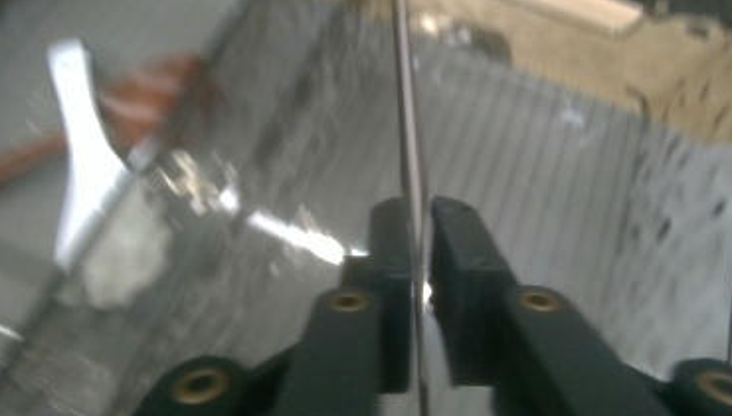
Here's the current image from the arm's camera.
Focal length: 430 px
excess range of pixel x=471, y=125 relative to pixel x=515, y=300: 152 millimetres.
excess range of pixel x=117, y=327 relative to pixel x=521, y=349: 95 millimetres.
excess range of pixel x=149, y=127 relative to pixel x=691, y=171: 31 millimetres.
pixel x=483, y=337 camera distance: 76 millimetres.
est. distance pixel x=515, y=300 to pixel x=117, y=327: 146 millimetres.
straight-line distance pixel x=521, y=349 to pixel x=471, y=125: 175 millimetres.
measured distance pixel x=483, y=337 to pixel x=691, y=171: 149 millimetres.
